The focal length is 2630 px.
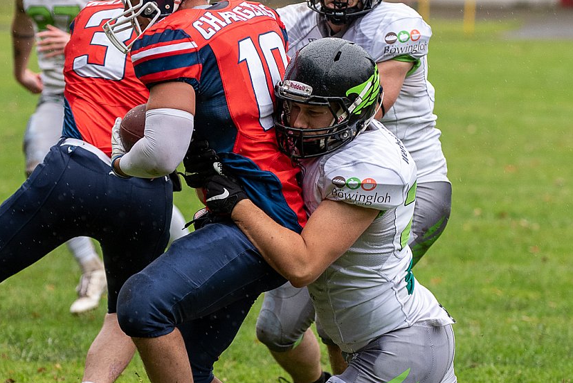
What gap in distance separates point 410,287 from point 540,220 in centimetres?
1142

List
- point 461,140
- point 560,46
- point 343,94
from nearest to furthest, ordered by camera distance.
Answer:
1. point 343,94
2. point 461,140
3. point 560,46

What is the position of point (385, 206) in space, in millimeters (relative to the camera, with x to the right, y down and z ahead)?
(294, 45, 7853)

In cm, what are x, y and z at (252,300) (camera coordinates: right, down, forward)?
(-11, 35, 844)

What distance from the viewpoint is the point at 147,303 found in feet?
25.8

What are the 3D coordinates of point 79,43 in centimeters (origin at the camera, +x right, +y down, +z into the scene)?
(-80, -57, 1026)

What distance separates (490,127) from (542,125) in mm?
884

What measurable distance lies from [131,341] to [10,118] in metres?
19.8

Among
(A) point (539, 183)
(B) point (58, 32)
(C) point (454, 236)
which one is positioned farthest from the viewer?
(A) point (539, 183)

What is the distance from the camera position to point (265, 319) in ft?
33.4

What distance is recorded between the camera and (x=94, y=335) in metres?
13.0

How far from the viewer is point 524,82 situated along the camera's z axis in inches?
1468

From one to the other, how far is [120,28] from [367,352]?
1.38 meters

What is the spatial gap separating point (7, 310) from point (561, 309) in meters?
3.01

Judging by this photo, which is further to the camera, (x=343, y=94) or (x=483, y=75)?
(x=483, y=75)

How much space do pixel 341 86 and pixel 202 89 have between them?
0.47 meters

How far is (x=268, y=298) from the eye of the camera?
1028 centimetres

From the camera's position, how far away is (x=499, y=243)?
17.9 m

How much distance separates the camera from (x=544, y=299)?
14839 mm

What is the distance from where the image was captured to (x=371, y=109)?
26.5 feet

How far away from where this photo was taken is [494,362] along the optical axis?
1230cm

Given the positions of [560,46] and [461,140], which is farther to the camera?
[560,46]

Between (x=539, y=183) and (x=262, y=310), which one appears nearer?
(x=262, y=310)
